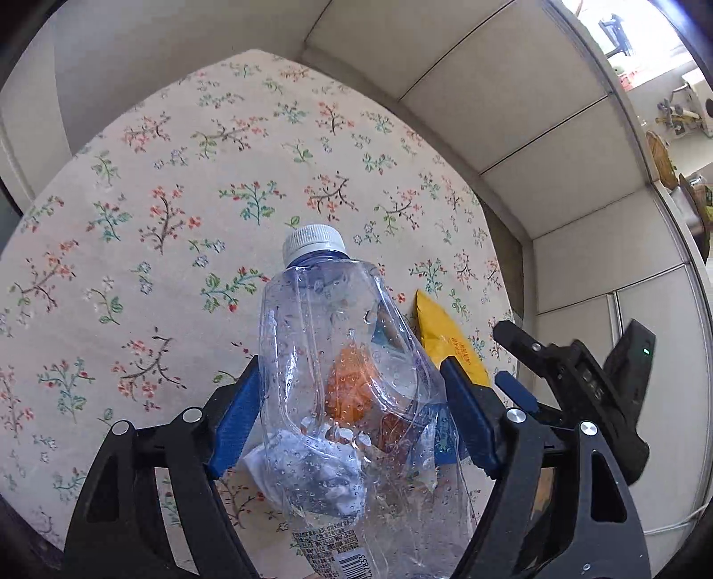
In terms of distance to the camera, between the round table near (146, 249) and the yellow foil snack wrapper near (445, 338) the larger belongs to the yellow foil snack wrapper.
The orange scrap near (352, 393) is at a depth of 9.0 cm.
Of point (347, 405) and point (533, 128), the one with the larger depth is point (533, 128).
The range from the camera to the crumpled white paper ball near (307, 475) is 8.0 cm.
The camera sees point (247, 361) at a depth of 18.0 cm.
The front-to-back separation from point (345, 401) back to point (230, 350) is 8.7 cm.
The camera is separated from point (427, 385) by 9.8 cm.
